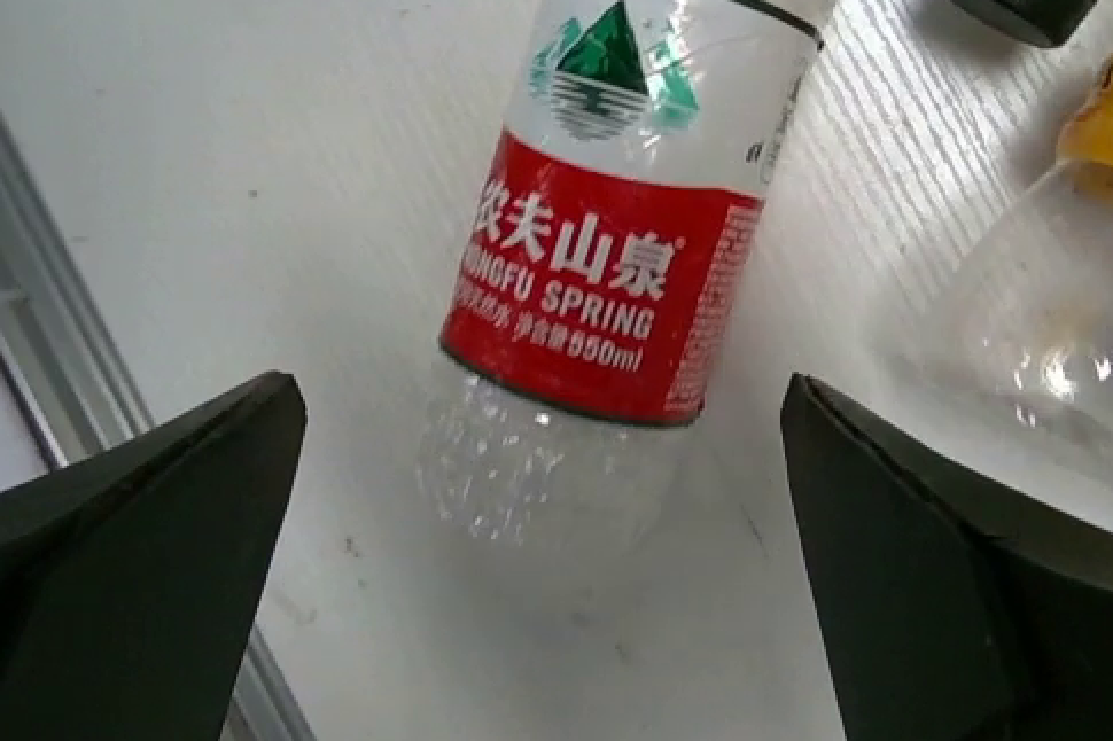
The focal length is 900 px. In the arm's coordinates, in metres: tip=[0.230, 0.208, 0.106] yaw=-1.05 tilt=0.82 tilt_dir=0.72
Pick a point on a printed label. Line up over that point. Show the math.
Printed label: pixel (657, 92)
Going straight down, the gripper lands at: (586, 362)
Error right in the image ≈ 0.013 m
Error up in the image ≈ 0.053 m
Image right, in the arm's axes = (cos(yaw), sin(yaw)) = (cos(-1.05), sin(-1.05)) = (0.498, -0.867)
Image up, in the arm's axes = (-sin(yaw), cos(yaw)) = (0.867, 0.498)
Move = error right × image right + error up × image up = 0.013 × (0.498, -0.867) + 0.053 × (0.867, 0.498) = (0.052, 0.015) m
New position = tip + move = (0.230, 0.208) + (0.052, 0.015) = (0.282, 0.223) m
Length of the move = √(0.052² + 0.015²) = 0.054 m
Lined up to begin with (within 0.02 m)? 0.054 ≥ 0.02, so no
